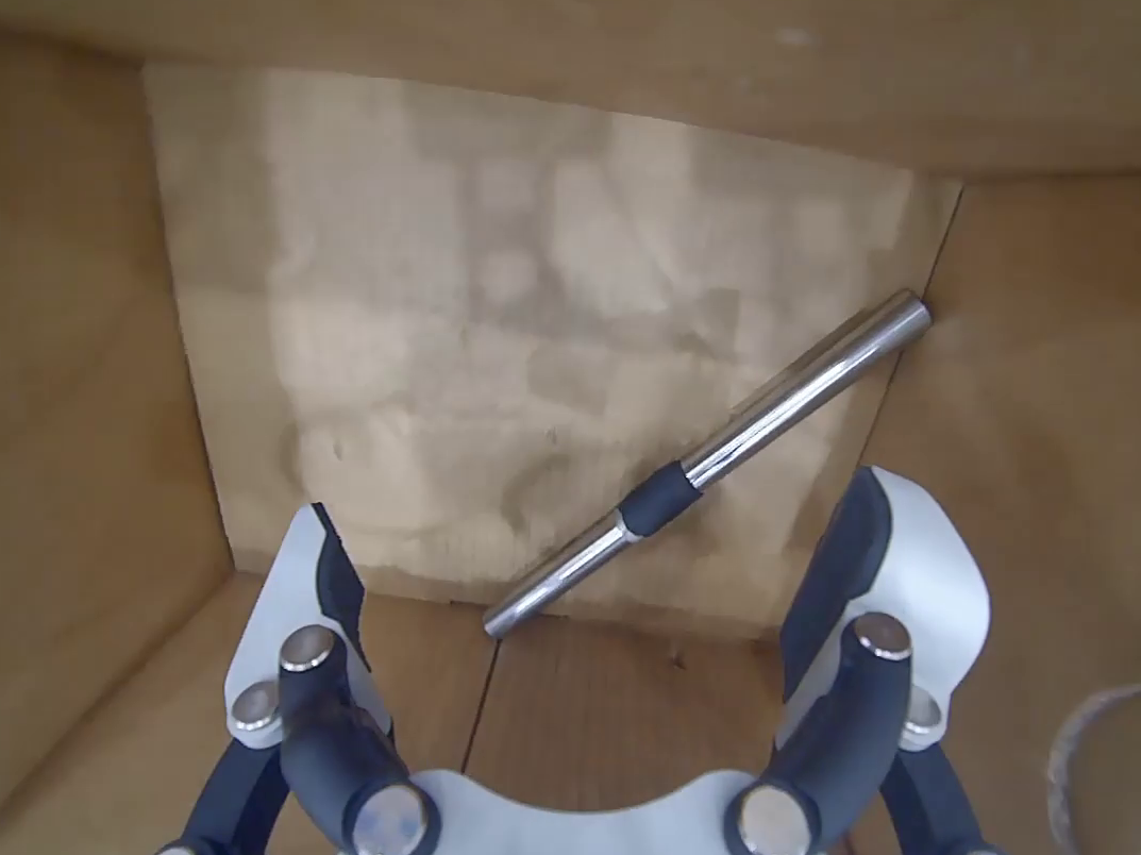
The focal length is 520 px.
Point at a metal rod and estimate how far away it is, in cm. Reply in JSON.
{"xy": [792, 403], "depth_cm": 19.6}
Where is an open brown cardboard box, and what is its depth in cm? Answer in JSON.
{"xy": [59, 399], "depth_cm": 16.6}
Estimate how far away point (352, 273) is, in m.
0.193
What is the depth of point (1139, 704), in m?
0.094
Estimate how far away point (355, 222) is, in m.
0.185
